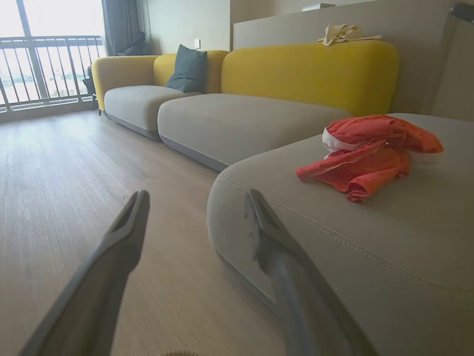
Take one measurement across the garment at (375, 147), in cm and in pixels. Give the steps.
Real size ≈ 21.4 cm
Endpoints: (314, 179), (416, 126)
Size in the image = √((416 - 314)² + (179 - 126)²) = 115 px
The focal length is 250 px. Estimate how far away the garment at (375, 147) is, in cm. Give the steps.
Distance from the camera = focal length × real size / size in the image = 250 × 21.4 / 115 = 46.5 cm
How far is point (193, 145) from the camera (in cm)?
147.6
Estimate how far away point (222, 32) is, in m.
2.282
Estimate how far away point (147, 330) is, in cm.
60.1
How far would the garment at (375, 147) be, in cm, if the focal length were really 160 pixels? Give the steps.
Distance from the camera = focal length × real size / size in the image = 160 × 21.4 / 115 = 29.8 cm
